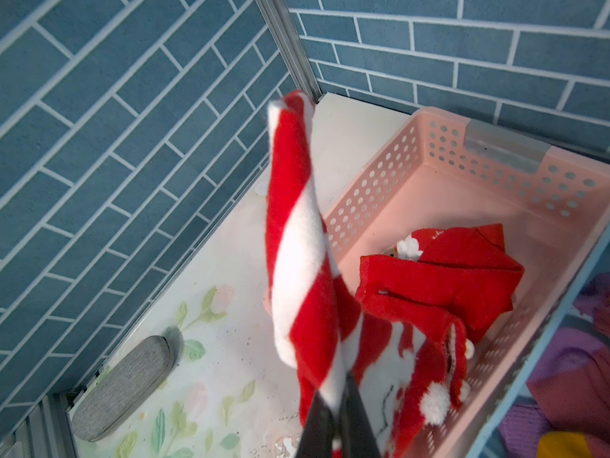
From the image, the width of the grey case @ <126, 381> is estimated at 62 mm.
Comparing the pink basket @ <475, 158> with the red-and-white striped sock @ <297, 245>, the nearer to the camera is the red-and-white striped sock.
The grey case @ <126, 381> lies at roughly 363 mm from the camera.
